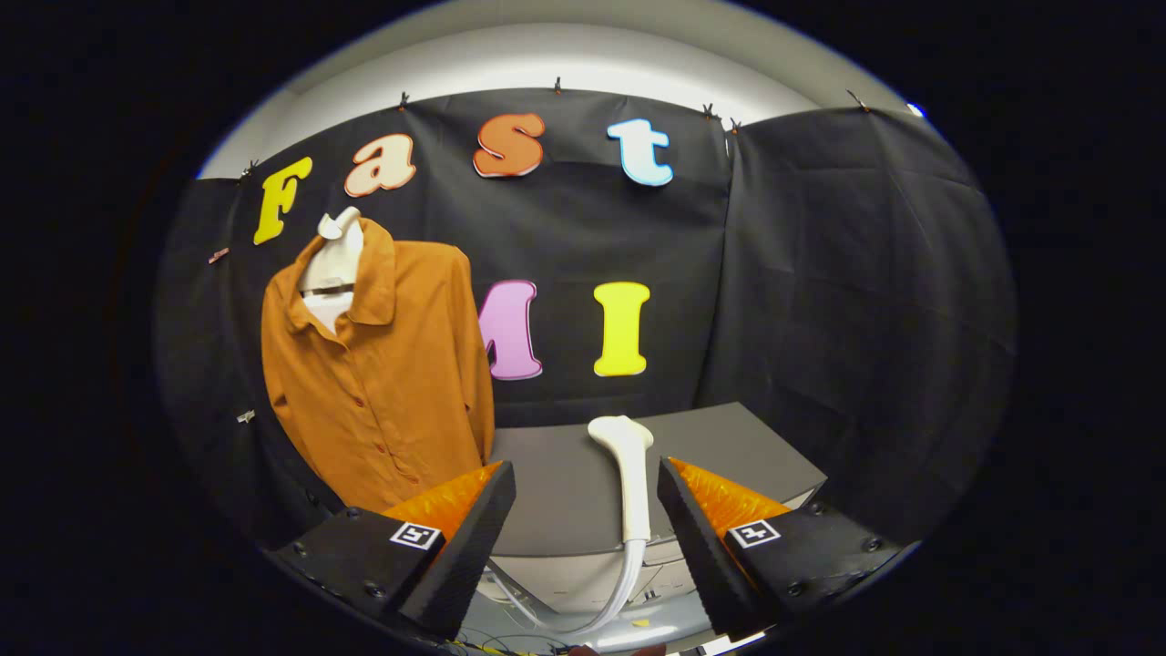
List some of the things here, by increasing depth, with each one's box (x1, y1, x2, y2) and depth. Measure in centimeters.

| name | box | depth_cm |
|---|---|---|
| brown shirt | [261, 218, 494, 512] | 35.8 |
| white garment steamer head | [495, 415, 654, 637] | 42.4 |
| orange letter S | [473, 113, 545, 177] | 62.2 |
| black curtain | [230, 89, 731, 427] | 75.7 |
| pink letter M | [479, 280, 542, 380] | 78.4 |
| yellow letter | [594, 282, 650, 377] | 86.2 |

